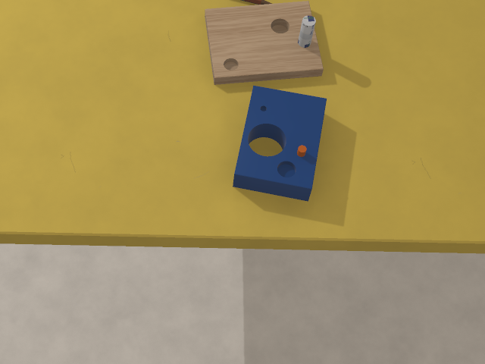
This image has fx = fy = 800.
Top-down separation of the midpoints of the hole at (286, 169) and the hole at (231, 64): 15.5 centimetres
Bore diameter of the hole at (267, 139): 4.1 centimetres
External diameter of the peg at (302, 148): 0.9 centimetres
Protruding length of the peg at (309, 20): 4.0 centimetres
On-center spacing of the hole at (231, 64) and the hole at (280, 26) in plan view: 8.1 centimetres
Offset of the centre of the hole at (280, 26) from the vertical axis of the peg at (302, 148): 18.1 centimetres
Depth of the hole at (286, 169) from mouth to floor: 0.7 centimetres
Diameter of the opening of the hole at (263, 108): 0.7 centimetres
